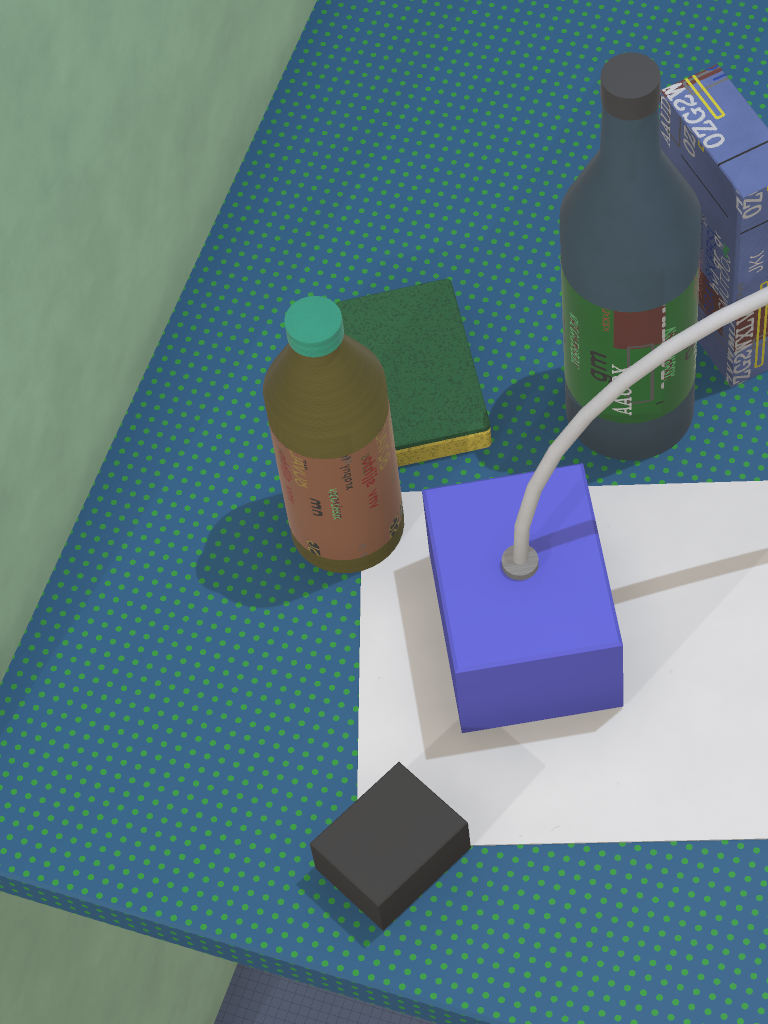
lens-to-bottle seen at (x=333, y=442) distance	4.8 feet
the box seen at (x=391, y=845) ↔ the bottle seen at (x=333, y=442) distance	0.7 feet
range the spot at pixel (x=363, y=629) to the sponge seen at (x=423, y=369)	0.5 feet
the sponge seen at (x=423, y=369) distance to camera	5.4 feet
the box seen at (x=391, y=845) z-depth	4.8 feet
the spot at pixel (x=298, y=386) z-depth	4.8 feet
